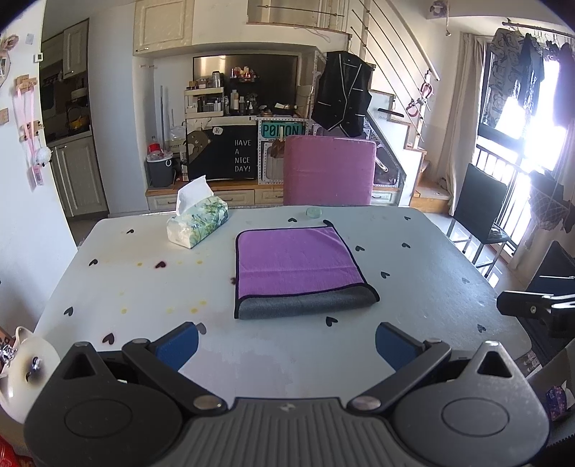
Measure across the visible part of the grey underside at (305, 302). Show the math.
Real size ≈ 28.6 cm
Endpoints: (238, 310), (374, 294)
Size in pixels = √((374 − 238)² + (310 − 294)²) = 137 px
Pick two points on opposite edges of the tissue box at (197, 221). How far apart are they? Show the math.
Real size ≈ 9.0 cm
Endpoints: (189, 207), (206, 236)
Size in pixels = √((206 − 189)² + (236 − 207)²) = 34 px
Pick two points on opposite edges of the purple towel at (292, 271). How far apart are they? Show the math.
Real size ≈ 29.6 cm
Endpoints: (236, 275), (358, 268)
Size in pixels = √((358 − 236)² + (275 − 268)²) = 122 px
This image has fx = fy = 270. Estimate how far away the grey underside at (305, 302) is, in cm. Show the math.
Distance = focal length × real size ÷ size in pixels = 270 × 28.6 ÷ 137 = 56.4 cm
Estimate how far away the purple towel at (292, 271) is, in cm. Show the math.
Distance = focal length × real size ÷ size in pixels = 270 × 29.6 ÷ 122 = 65.5 cm
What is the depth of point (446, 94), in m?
2.235
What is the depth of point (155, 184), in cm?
216.8
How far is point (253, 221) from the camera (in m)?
0.803
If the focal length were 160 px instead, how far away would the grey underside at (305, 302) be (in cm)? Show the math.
Distance = focal length × real size ÷ size in pixels = 160 × 28.6 ÷ 137 = 33.4 cm
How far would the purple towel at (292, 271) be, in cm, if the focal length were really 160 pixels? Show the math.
Distance = focal length × real size ÷ size in pixels = 160 × 29.6 ÷ 122 = 38.8 cm
